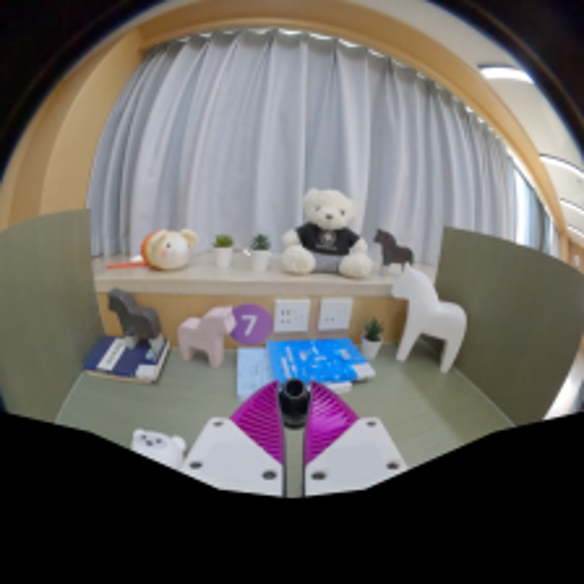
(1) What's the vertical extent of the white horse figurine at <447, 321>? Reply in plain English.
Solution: I'd say 0.237 m.
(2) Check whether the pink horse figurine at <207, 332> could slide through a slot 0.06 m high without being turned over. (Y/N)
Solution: N
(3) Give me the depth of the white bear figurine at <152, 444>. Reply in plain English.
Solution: The depth is 0.214 m.
